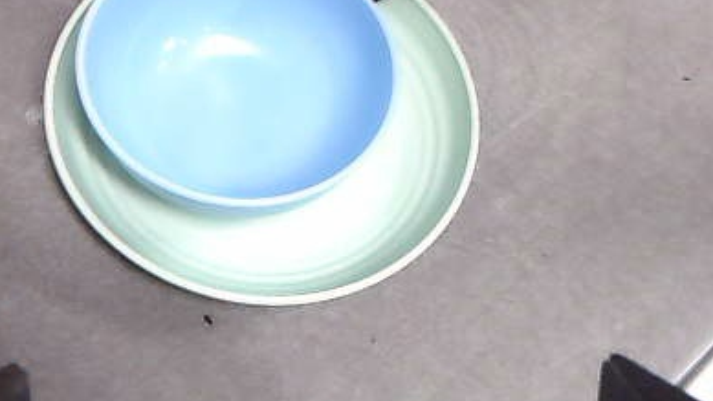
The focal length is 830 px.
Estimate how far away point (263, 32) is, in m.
0.432
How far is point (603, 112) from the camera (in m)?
0.465
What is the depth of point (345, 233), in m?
0.399
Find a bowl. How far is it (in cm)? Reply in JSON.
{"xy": [237, 63], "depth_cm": 42.8}
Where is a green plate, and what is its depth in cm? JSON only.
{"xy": [318, 251], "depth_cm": 39.1}
